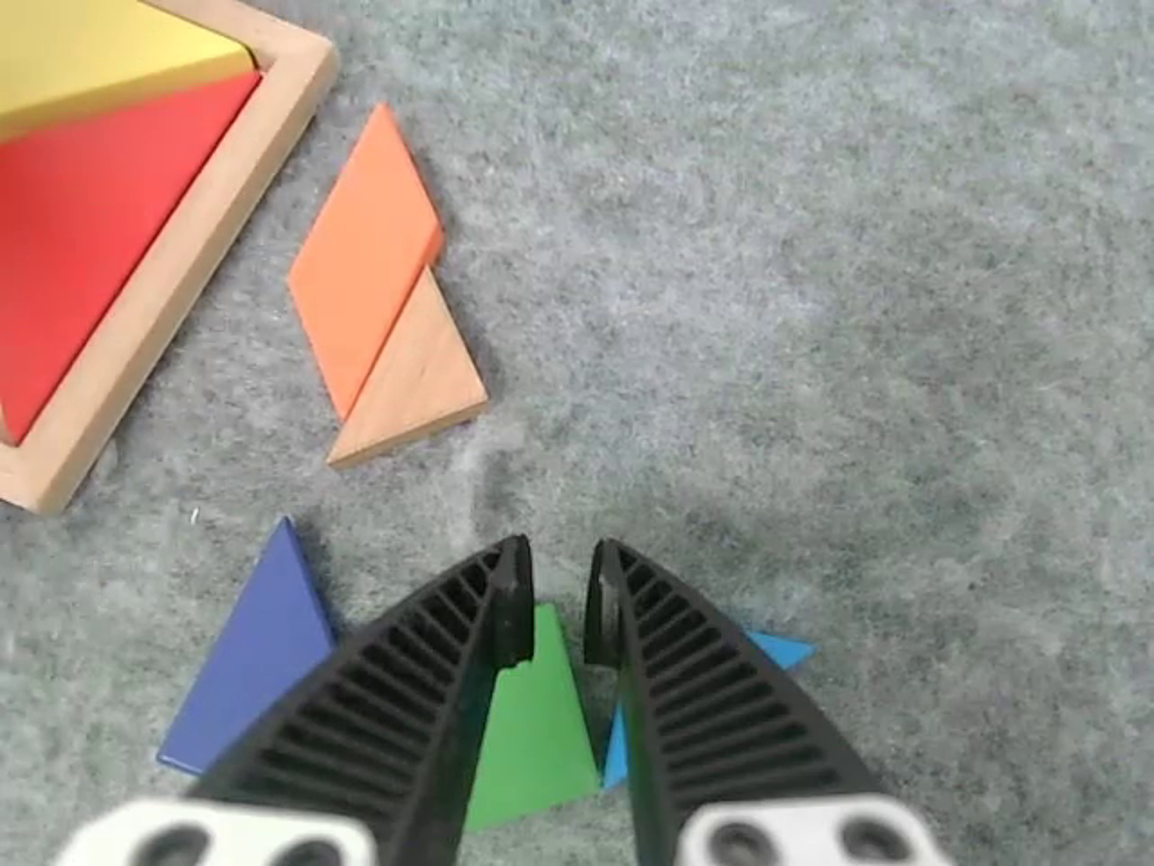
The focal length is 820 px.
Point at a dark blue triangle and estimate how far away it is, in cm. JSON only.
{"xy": [255, 659], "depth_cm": 15.8}
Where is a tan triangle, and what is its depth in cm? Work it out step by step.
Location: (417, 386)
Opposite edges: (375, 364), (472, 416)
Span in pixels = sqrt((472 - 375)^2 + (416 - 364)^2) = 110 px
Physical span: about 2.4 cm
Depth = focal length * physical span / span in pixels = 820 * 2.4 / 110 = 17.9 cm
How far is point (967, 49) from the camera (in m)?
0.213
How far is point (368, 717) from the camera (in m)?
0.091
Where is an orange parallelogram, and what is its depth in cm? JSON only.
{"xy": [365, 253], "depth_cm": 18.4}
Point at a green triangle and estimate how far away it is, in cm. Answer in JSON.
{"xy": [532, 731], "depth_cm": 15.8}
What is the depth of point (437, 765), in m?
0.085
